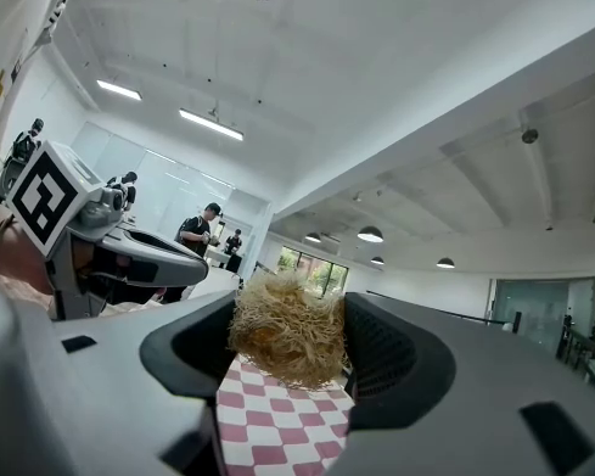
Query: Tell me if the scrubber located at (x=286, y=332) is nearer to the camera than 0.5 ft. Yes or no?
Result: yes
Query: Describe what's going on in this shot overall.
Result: A gripper camera looks out over a bright white room, with a tangled straw-coloured clump between the jaws above a checkered cloth. Another gripper carrying a black and white marker cube is on the left. A few people in dark clothes and caps are in the background, near glass panels.
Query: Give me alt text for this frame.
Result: Wrist-camera view of gripper jaws around a tangle of pale yellow strands in a white room.
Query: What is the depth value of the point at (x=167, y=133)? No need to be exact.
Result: 10 ft
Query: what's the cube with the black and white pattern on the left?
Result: A fiducial marker cube
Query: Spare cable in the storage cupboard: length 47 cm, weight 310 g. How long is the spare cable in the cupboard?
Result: 47 cm
